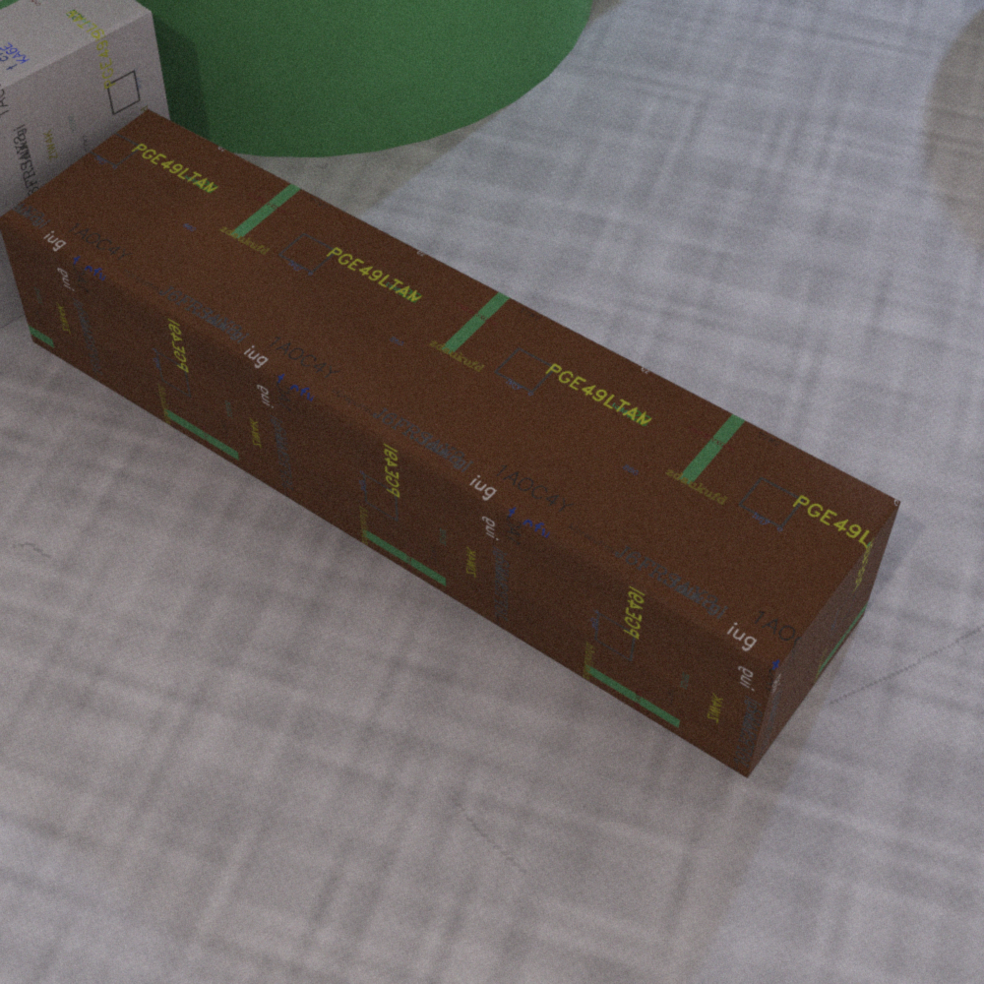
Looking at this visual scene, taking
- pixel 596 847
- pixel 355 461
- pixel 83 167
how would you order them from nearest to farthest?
1. pixel 596 847
2. pixel 355 461
3. pixel 83 167

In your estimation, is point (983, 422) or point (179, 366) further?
point (983, 422)

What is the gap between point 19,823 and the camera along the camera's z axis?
0.32 metres

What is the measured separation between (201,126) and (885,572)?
0.21 metres

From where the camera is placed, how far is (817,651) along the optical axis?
1.051 feet

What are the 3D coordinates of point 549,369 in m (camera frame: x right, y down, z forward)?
(0.012, -0.025, 0.337)

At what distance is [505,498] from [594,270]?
11.4 cm

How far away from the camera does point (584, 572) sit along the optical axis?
1.020 feet

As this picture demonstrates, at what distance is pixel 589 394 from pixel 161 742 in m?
0.11

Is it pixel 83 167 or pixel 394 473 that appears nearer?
pixel 394 473

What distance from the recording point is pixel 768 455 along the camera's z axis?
32.3 centimetres

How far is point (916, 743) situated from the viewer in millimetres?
330

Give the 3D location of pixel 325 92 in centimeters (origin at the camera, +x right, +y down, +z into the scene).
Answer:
(-4.2, -10.1, 42.2)

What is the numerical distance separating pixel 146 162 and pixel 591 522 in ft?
0.46

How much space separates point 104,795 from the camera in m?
0.32

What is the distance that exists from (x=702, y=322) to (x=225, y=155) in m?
0.12

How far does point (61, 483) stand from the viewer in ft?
1.21

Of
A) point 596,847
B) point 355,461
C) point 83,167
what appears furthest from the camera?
point 83,167

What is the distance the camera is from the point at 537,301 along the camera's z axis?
0.41 meters

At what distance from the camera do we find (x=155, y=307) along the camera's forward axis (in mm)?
347

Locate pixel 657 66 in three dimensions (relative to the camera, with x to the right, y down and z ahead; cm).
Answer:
(4.6, -11.8, 46.4)

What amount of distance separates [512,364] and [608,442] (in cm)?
2.8

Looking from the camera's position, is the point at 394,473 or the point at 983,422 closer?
the point at 394,473
